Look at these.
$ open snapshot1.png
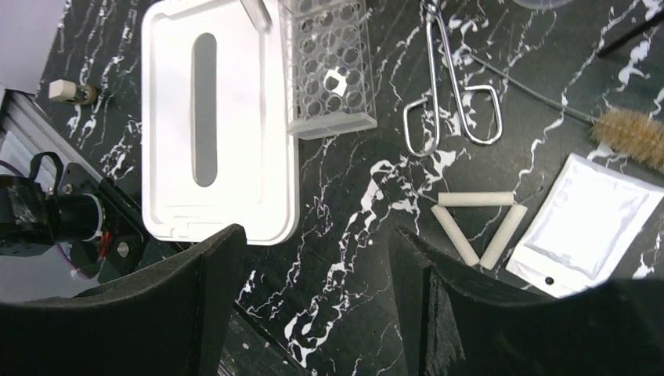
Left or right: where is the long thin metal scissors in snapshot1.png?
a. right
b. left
a

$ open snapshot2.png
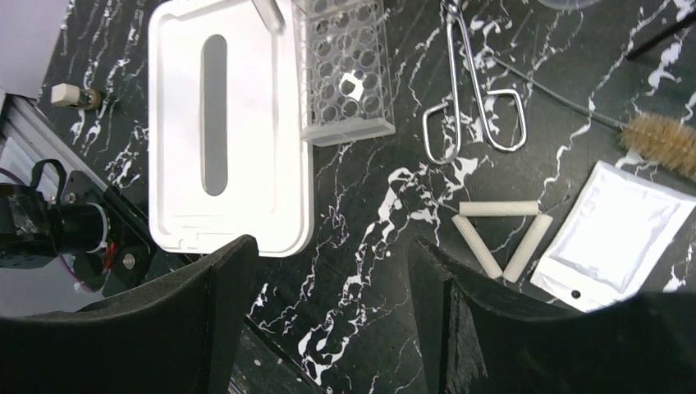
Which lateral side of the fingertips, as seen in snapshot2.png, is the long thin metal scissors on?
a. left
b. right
b

